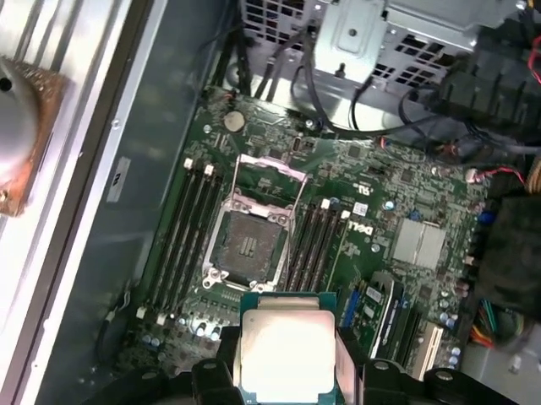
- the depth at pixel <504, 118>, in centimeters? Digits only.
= 26.5
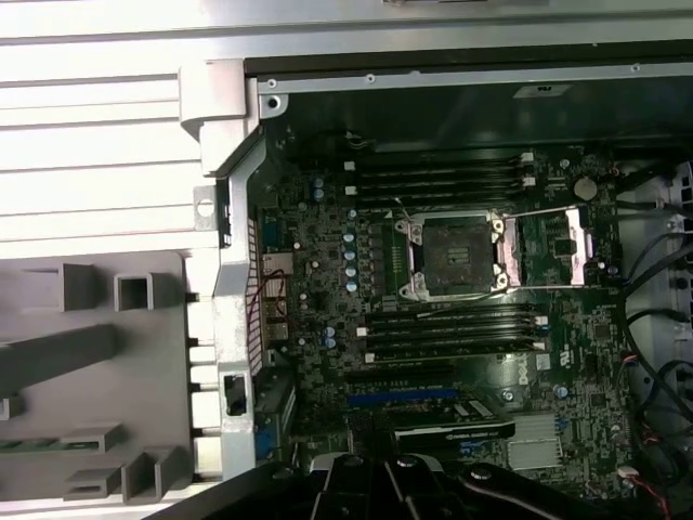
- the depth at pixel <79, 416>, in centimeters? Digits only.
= 36.8
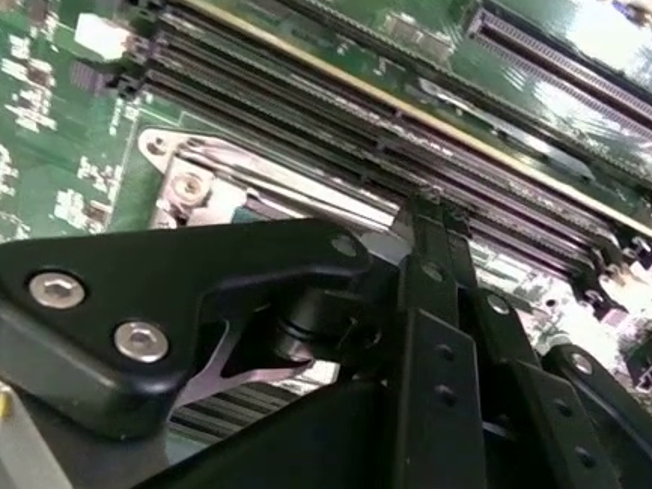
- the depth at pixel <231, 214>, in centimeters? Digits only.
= 16.8
